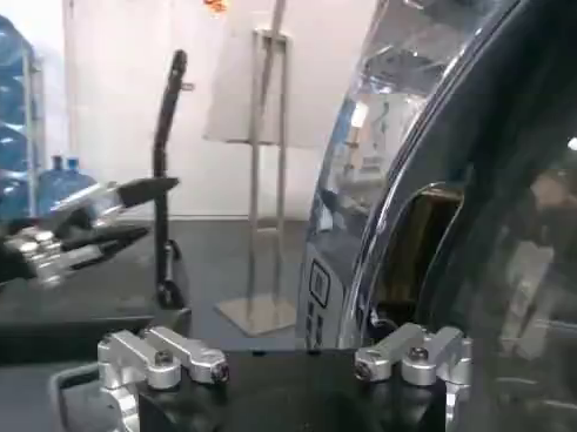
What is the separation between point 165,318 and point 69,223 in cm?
67.5

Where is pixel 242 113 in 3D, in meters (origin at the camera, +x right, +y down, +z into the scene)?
(-0.161, -0.354, 1.321)

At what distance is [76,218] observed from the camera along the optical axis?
318 mm

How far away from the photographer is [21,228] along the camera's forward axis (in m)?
0.311

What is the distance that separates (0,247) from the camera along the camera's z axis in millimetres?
298

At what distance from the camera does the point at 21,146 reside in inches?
86.11

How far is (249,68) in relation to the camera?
129.0 cm

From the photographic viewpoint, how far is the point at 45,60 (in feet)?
7.477

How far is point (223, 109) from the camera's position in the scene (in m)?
1.304

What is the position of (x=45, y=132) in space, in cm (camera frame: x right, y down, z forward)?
(-156.8, -54.1, 234.6)

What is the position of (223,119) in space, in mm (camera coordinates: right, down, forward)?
(-225, -333, 1312)

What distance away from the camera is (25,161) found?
2.212m

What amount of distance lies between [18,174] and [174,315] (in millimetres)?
1930

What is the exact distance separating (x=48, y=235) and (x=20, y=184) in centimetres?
240.7

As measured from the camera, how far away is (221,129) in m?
1.318
